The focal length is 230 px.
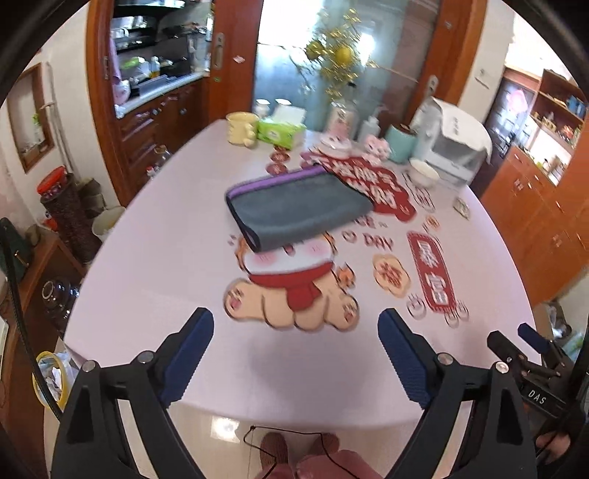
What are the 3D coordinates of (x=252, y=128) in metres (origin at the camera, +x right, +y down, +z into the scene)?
(-0.117, -0.347, 0.576)

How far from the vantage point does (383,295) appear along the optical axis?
37.4 centimetres

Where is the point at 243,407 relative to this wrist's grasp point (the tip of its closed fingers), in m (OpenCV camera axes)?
(-0.063, 0.167, 0.105)

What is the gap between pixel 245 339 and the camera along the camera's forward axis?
0.968ft

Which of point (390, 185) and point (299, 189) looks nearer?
point (299, 189)

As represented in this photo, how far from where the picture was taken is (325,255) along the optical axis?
40.9 cm

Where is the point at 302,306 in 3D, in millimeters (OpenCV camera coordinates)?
(15, 86, 341)

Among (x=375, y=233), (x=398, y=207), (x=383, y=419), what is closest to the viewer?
(x=383, y=419)

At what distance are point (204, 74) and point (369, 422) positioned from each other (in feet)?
8.532

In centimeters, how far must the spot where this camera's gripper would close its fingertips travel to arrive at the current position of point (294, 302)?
21.7

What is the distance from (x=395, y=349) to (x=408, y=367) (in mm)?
14

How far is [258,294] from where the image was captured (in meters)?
0.342

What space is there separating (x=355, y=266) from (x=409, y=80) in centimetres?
76.8

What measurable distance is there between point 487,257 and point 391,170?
434 millimetres

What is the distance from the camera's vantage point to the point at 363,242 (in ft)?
1.464

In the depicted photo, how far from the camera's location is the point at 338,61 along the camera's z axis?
59.1 cm

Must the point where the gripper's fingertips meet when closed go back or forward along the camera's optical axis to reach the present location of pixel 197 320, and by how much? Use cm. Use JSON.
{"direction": "back", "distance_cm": 3.4}

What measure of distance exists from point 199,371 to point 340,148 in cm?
66.8

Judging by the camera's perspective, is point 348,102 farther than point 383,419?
Yes

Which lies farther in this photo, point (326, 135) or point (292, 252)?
point (326, 135)

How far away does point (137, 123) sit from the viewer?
3.449 ft

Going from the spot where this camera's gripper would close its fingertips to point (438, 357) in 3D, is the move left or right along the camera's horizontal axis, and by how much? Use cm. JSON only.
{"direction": "right", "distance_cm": 5.7}

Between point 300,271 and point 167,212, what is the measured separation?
300 mm

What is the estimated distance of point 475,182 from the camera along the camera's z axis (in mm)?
2381

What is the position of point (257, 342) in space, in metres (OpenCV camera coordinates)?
(-0.050, 0.128, 0.296)

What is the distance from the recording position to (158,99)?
115.9cm

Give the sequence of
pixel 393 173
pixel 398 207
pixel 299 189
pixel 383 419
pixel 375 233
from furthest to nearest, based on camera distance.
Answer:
pixel 393 173 → pixel 398 207 → pixel 299 189 → pixel 375 233 → pixel 383 419
